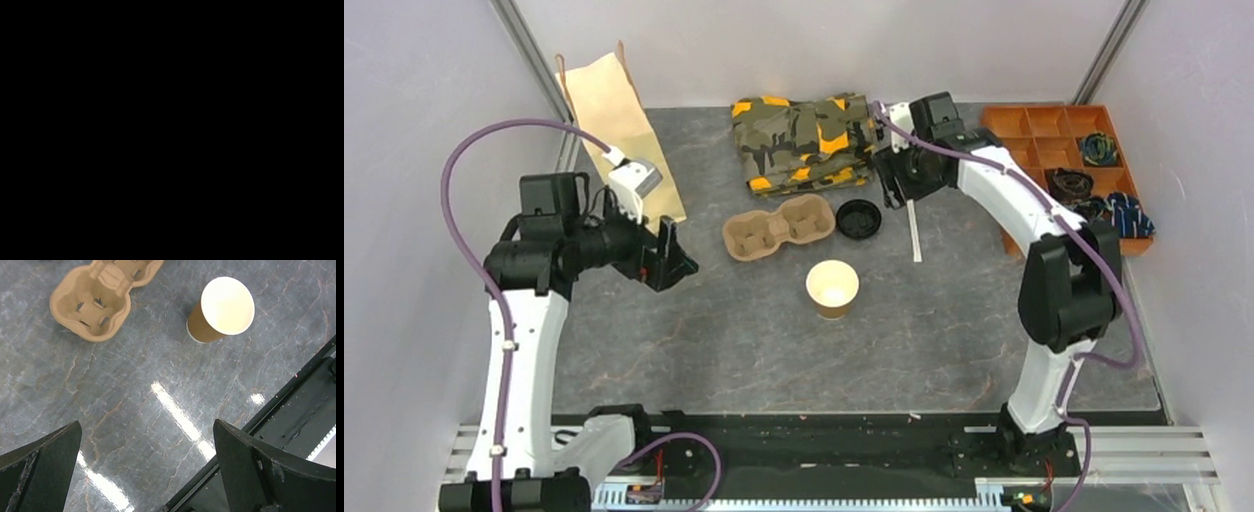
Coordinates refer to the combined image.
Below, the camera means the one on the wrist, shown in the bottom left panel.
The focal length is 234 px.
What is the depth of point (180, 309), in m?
0.426
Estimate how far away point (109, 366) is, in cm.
38.8
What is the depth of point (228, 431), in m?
0.127
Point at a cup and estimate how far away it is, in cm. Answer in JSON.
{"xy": [221, 309], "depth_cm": 34.4}
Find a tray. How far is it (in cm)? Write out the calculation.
Location: (101, 295)
Edges: (78, 266), (130, 301)
Apparent span = sqrt((130 - 78)**2 + (301 - 266)**2) = 63 px
Actual span ~ 9.1 cm
Distance from the camera = focal length * actual span / apparent span = 234 * 9.1 / 63 = 33.8 cm
